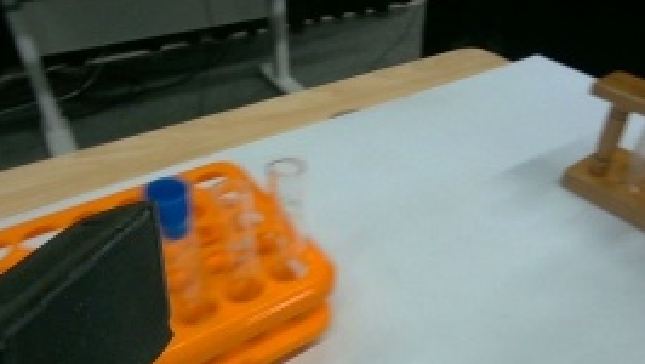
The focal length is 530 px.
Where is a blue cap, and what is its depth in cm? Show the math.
Location: (163, 190)
Edges: (167, 178), (167, 236)
Apparent span = 236 − 178 = 58 px
Actual span ≈ 2.1 cm
Depth = focal length × actual span / apparent span = 530 × 2.1 / 58 = 19.2 cm
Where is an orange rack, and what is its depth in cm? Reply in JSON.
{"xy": [224, 348], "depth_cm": 22.8}
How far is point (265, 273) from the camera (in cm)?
24.7
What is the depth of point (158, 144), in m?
0.460
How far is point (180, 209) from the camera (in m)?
0.187
